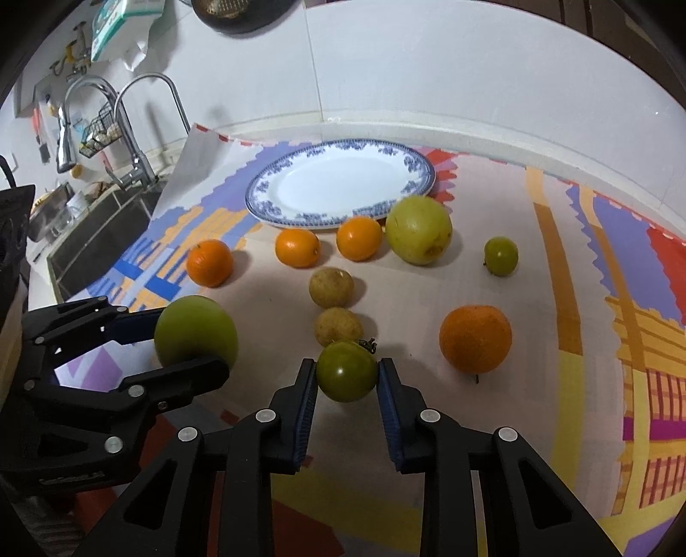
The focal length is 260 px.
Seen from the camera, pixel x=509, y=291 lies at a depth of 169 mm.
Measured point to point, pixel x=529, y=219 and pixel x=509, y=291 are 115 mm apart.
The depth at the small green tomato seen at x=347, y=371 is 103 mm.
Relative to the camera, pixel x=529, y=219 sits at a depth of 220 mm.
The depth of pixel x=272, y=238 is 235 mm.
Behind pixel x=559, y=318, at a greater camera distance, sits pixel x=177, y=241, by 116 mm.
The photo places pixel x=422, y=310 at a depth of 168 mm.
